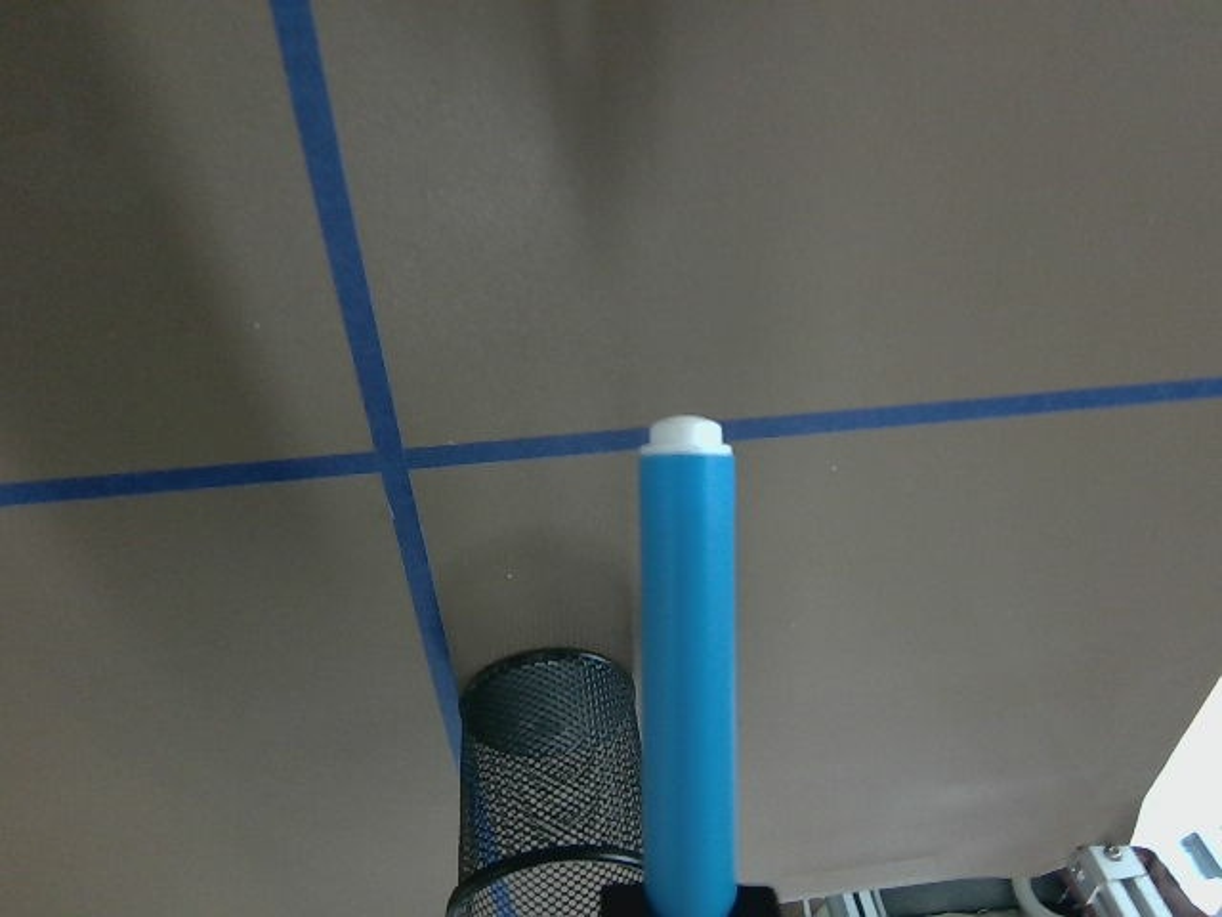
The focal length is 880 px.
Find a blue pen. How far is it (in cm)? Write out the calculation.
Location: (684, 459)
Endpoints: (645, 666), (734, 666)
Size in pixels = 734 - 645 = 89 px
Physical size: about 1.3 cm
Depth = focal length * physical size / size in pixels = 880 * 1.3 / 89 = 12.9 cm
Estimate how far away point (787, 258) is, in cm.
29.0
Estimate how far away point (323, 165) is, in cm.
25.3
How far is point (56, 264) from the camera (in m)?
0.264
